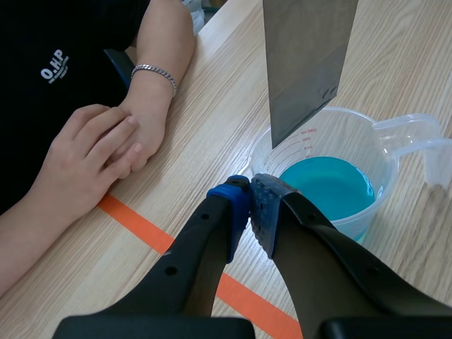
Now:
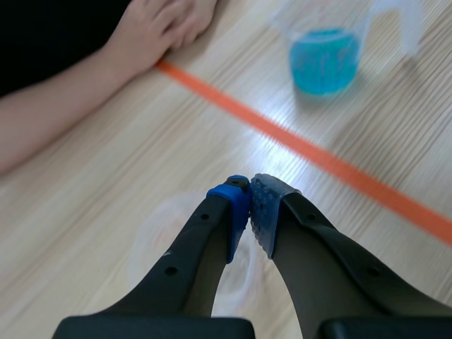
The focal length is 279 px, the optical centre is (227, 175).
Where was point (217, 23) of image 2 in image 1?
[173, 137]
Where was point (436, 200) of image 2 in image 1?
out of view
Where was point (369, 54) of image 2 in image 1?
hidden
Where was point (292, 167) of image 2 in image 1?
out of view
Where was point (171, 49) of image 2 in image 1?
[118, 176]
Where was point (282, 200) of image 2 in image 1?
on the gripper
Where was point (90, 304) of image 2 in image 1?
out of view
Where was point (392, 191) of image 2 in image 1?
out of view
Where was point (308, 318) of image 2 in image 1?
on the gripper
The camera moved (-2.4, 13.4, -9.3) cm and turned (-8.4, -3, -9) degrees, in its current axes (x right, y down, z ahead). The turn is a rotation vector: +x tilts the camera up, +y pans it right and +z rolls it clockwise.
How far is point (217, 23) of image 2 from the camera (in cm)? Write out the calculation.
In image 1: (173, 137)
Lens distortion: small
Corrected for the turn = (173, 137) rotated by (8.4, 3, 9) degrees = (196, 88)
Parallax in y = 88 - 23 = 65 px
Pixels from centre = 88 - 175 = -87 px
Depth = (focal length * move down - pixels from centre * move ahead) / parallax = (279 * 13.4 - (-87) * (-9.3)) / 65 = (3738.6 - 809.1) / 65 = 2929.5 / 65 = 45.1 cm
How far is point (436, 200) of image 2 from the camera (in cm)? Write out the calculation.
In image 1: out of view, so can't triangulate
Estimated depth: about 23.9 cm
